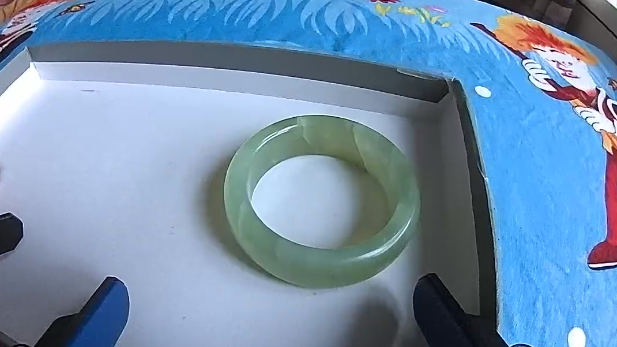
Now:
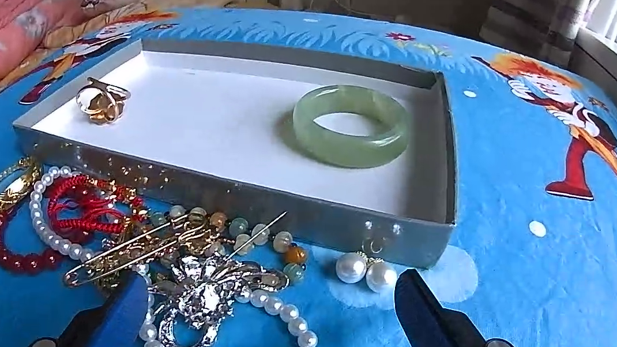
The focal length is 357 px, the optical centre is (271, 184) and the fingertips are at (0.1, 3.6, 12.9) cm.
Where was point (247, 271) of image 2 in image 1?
out of view
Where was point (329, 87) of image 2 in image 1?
[283, 122]
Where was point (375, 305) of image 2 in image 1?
out of view
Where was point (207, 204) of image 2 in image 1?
out of view
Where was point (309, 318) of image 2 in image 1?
out of view
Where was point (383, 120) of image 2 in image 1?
[371, 171]
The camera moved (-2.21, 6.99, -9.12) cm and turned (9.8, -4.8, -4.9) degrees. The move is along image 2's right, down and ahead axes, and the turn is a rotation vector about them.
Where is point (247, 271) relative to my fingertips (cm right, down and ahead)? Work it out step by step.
In image 1: out of view, so can't triangulate
Depth ~ 14.8 cm
Right of the camera = (x - centre x) * depth / focal length = (247 - 271) * 14.8 / 357 = -1.0 cm
Down from the camera = (y - centre y) * depth / focal length = (271 - 184) * 14.8 / 357 = 3.6 cm
Offset = (right, down, depth) - fingertips = (-1.0, 3.6, 14.8) - (0.1, 3.6, 12.9) = (-1.1, 0.0, 1.9) cm
Would the fingertips close on that exact spot? no
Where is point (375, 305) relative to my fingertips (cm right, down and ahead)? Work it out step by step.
In image 1: out of view, so can't triangulate
Depth ~ 14.3 cm
Right of the camera ~ 4.5 cm
Down from the camera ~ 5.2 cm
Offset = (right, down, depth) - fingertips = (4.5, 5.2, 14.3) - (0.1, 3.6, 12.9) = (4.4, 1.6, 1.4) cm
Would the fingertips close on that exact spot? no
